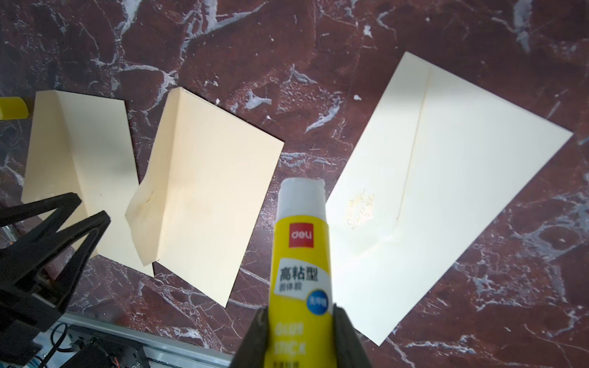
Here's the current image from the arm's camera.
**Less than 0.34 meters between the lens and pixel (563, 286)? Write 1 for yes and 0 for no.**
1

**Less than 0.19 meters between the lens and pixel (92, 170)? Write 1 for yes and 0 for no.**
0

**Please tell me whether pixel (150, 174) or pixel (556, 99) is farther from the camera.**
Of pixel (150, 174) and pixel (556, 99), the one sitting further away is pixel (150, 174).

